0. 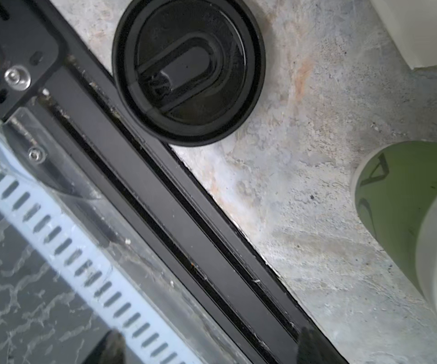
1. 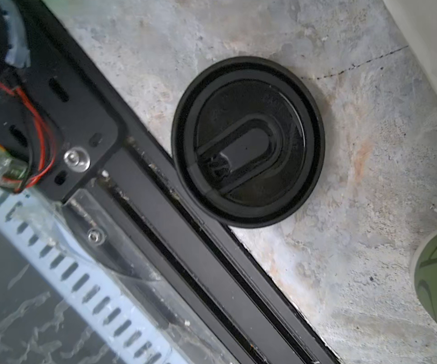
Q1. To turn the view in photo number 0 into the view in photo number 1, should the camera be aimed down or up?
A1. up

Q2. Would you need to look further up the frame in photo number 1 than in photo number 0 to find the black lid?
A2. no

